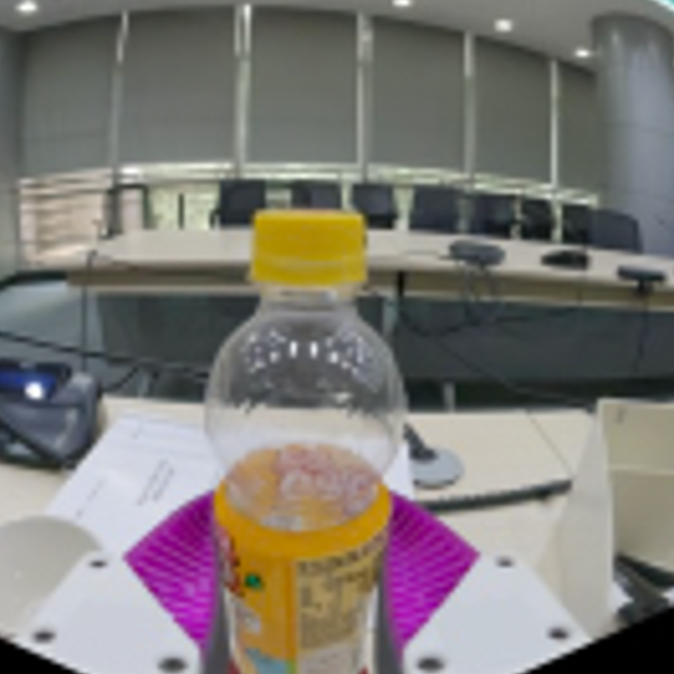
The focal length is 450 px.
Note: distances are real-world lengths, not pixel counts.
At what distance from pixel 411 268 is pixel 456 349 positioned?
52.3cm

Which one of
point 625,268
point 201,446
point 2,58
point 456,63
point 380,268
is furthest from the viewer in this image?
point 456,63

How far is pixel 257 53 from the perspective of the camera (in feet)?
13.338

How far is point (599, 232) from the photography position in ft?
8.989

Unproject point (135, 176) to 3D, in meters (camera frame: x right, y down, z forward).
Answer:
(-2.162, -1.739, 4.259)

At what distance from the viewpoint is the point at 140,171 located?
4.254 metres

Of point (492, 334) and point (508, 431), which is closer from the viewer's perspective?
point (508, 431)

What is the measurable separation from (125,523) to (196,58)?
196.17 inches

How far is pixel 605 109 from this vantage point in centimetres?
331.2

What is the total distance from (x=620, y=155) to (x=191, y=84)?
4.397 m

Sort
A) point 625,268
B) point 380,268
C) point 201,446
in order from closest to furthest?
point 201,446
point 380,268
point 625,268

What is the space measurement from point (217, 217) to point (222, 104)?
4.249ft

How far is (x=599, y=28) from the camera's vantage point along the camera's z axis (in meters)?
2.937

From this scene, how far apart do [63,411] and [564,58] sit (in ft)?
21.570

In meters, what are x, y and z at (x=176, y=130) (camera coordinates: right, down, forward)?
(-1.692, -2.213, 4.191)

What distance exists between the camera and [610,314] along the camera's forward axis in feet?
5.640

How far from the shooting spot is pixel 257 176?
4558 millimetres

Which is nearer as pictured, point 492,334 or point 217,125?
point 492,334

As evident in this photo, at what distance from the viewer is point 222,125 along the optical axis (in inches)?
168.39

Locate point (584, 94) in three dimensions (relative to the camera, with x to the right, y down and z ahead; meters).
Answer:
(3.587, -3.341, 4.864)

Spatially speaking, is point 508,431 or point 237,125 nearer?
point 508,431

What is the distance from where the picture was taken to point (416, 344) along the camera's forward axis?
1.857 m

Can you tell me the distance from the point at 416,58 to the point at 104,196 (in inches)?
152.04
